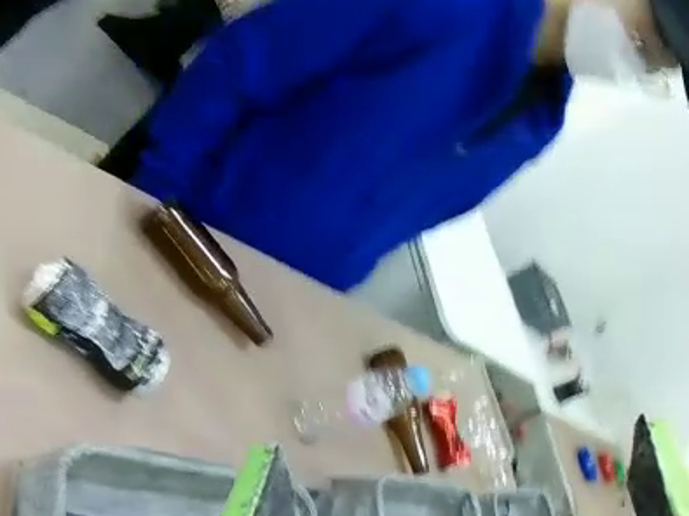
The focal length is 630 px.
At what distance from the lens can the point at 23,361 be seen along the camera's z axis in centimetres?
46.7

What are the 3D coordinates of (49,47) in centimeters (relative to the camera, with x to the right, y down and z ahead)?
(-88.7, -64.0, 170.0)

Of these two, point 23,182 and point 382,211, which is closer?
point 23,182

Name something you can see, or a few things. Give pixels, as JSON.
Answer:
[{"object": "brown glass bottle", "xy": [208, 265]}]

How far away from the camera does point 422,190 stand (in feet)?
2.90

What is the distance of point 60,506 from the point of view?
0.35 m

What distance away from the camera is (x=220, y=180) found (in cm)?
87.4

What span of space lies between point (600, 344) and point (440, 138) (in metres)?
2.79

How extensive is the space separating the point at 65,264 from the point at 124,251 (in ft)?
0.47

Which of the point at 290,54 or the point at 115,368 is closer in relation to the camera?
the point at 115,368

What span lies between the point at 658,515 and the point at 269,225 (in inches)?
31.05

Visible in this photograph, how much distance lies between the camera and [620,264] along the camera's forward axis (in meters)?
2.91

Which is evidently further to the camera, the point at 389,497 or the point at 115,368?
the point at 389,497

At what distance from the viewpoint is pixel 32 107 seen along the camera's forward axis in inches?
70.11

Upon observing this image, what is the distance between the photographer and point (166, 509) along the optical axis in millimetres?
485

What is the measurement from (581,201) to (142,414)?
7.624 ft

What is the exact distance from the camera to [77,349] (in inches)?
19.66

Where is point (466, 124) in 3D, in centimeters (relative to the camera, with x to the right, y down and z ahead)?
(15.9, -17.5, 80.6)
